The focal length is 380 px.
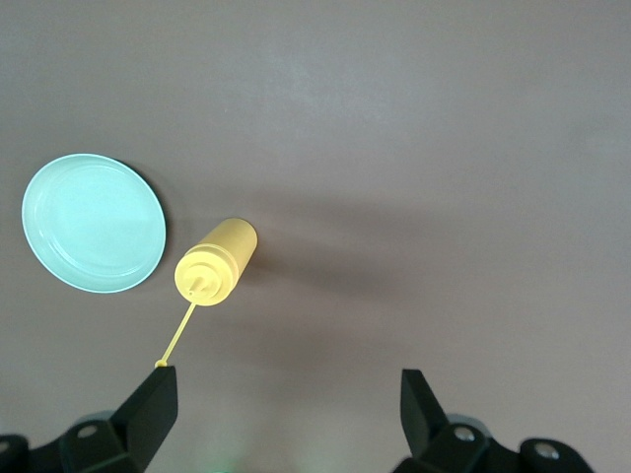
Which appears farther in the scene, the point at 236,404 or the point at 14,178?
the point at 236,404

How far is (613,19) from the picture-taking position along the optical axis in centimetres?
48.2

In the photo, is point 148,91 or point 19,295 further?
point 19,295

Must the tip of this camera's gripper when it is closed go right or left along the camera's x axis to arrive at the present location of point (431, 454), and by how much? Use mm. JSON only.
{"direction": "right", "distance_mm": 40}

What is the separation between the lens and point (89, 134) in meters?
0.52

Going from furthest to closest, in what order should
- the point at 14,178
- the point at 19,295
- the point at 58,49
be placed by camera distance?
the point at 19,295 → the point at 14,178 → the point at 58,49

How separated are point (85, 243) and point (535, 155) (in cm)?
65.6

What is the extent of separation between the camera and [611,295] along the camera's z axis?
579 mm

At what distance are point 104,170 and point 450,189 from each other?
19.04 inches

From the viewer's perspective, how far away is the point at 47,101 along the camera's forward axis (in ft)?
1.67

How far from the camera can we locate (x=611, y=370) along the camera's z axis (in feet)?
2.01

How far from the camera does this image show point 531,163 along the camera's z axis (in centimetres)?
52.8

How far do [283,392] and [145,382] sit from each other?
20.97 inches

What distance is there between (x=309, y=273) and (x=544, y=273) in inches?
13.96

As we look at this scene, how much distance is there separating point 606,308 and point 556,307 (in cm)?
7.8

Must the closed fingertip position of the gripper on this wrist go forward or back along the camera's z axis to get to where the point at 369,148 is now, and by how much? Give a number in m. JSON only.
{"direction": "forward", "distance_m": 0.360}

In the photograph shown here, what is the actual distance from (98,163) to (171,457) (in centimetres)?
50.9

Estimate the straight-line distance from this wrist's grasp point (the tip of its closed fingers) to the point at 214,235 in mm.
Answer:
323

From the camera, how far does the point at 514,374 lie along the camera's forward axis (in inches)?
24.20

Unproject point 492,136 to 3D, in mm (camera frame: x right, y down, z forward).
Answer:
(239, -139, 519)

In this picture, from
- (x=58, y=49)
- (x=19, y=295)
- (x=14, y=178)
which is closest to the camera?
(x=58, y=49)

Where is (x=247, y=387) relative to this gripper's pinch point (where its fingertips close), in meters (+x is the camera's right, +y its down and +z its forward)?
(-0.104, 0.186, 0.459)

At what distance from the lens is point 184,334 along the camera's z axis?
0.60 metres

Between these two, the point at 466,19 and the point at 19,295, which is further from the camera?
the point at 19,295

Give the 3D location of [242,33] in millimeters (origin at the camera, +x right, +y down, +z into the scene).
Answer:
(-98, -264, 489)

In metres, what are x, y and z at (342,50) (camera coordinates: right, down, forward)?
(0.032, -0.244, 0.493)

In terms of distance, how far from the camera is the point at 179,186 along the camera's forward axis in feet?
1.77
